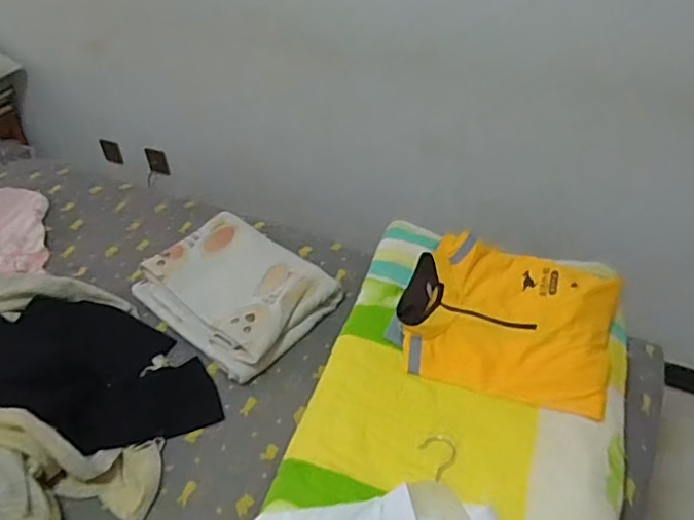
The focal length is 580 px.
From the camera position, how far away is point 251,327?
3.775ft

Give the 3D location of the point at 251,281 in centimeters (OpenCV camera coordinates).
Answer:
(-21.2, 4.7, 128.4)

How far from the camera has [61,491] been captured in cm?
98.3

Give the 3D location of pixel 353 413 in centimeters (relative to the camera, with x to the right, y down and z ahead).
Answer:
(1.0, 26.1, 98.9)

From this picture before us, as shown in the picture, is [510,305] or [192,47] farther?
[192,47]

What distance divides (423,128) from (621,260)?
0.82 meters

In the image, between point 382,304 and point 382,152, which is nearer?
point 382,304

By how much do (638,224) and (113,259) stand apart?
61.13 inches

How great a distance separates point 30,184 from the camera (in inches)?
69.18

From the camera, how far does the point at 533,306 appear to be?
1.12 m

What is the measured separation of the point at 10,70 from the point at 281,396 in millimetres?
2189

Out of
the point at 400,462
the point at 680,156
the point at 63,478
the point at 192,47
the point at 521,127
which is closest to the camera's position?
the point at 400,462

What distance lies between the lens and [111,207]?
1637 millimetres

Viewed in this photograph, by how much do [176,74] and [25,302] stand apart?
1564mm

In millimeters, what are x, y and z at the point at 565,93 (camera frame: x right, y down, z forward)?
(663, -507, 1793)

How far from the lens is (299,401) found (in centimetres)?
111.1

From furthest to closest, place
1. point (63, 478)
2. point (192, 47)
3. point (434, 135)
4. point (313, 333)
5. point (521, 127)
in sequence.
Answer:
1. point (192, 47)
2. point (434, 135)
3. point (521, 127)
4. point (313, 333)
5. point (63, 478)

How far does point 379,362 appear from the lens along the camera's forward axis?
1063 mm

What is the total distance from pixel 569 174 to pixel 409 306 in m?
1.08

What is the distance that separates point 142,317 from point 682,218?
5.066 feet

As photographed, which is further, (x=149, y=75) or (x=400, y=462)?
(x=149, y=75)

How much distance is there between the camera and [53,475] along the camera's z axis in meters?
0.97

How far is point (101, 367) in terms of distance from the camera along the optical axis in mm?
1174
